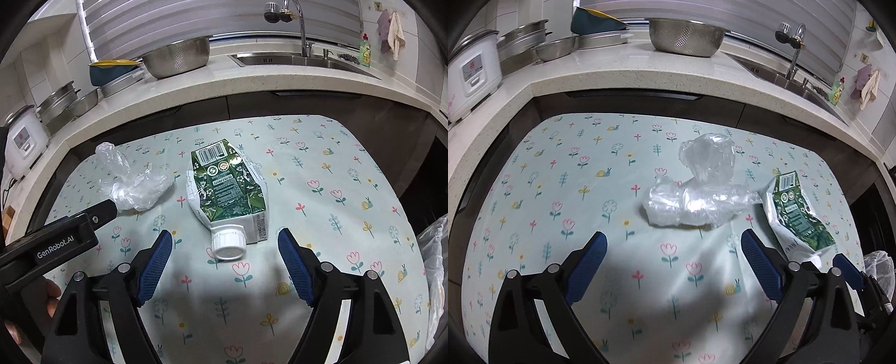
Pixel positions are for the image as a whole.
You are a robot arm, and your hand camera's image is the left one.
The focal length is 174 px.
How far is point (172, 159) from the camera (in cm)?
26.9
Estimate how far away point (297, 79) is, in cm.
32.2
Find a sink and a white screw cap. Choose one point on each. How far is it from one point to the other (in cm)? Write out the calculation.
Sink: at (302, 60), depth ≈ 62.8 cm
White screw cap: at (228, 245), depth ≈ 12.5 cm
Difference in the image plane ≈ 77.9 cm
Depth difference = 62.8 − 12.5 = 50.3 cm
Distance = √(difference in the image plane² + depth difference²) = √(77.9² + 50.3²) = 92.7 cm
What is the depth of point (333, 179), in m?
0.189
